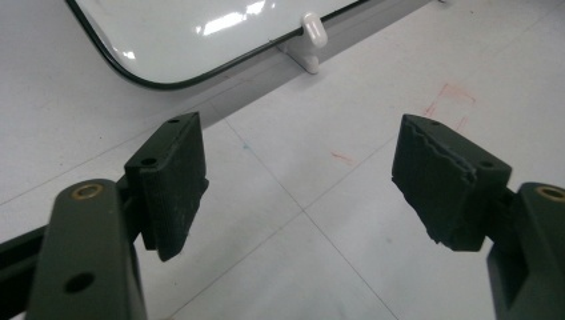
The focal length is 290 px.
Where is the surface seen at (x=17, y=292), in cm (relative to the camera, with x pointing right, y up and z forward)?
(-5.5, -2.8, 6.0)

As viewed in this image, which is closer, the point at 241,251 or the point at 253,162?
the point at 241,251

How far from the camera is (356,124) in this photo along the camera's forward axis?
18.9 cm

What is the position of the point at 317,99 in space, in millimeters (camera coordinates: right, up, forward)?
(24, 41, 196)

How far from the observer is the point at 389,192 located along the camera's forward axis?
16.7 centimetres

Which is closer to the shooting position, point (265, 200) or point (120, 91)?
point (265, 200)

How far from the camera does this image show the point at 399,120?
19.5 centimetres

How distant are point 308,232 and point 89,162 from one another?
0.407 feet

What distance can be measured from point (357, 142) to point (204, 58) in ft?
0.34

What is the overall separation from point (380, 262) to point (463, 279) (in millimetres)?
44

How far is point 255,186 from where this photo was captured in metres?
0.16

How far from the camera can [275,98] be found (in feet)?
0.63

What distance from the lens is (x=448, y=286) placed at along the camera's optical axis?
144mm

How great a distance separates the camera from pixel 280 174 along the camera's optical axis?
6.48 inches

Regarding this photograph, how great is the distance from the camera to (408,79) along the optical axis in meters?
0.22

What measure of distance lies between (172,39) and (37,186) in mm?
102

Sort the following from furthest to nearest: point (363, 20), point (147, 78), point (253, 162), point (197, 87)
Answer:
point (363, 20)
point (197, 87)
point (253, 162)
point (147, 78)

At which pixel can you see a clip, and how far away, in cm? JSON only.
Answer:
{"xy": [313, 32], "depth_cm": 17.9}
